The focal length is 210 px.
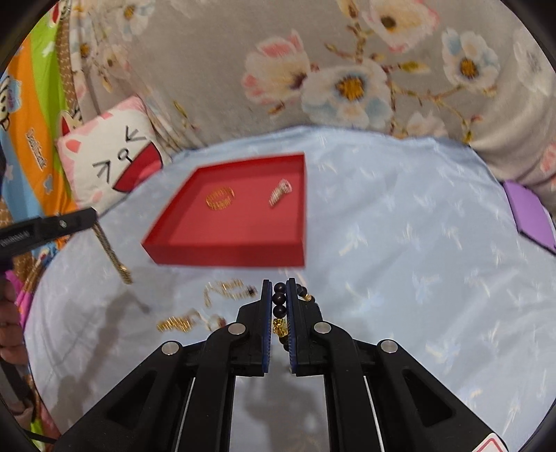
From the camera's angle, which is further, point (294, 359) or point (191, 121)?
point (191, 121)

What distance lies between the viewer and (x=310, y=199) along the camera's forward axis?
14.63 inches

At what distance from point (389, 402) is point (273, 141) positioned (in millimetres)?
553

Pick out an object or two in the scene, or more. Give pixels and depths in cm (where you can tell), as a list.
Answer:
- dark bead bracelet (280, 306)
- tray (226, 256): 26.9 cm

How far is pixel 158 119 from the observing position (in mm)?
569

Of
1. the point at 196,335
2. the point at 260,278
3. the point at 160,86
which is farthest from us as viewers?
the point at 160,86

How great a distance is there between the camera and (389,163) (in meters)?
0.38

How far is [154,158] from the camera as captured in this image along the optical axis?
1.845 feet

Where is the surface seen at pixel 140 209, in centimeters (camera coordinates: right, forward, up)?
(-35.0, 46.1, 6.2)

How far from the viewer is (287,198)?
38.1cm

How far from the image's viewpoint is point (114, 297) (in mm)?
269

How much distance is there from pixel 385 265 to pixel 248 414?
0.23 metres

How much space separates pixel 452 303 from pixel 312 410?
0.20m

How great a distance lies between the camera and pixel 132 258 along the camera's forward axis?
333 mm

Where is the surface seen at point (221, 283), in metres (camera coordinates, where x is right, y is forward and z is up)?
(-0.076, 0.271, -0.065)

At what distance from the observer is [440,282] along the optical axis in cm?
21.3

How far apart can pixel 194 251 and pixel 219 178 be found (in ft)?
0.80

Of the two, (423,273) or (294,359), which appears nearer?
(294,359)
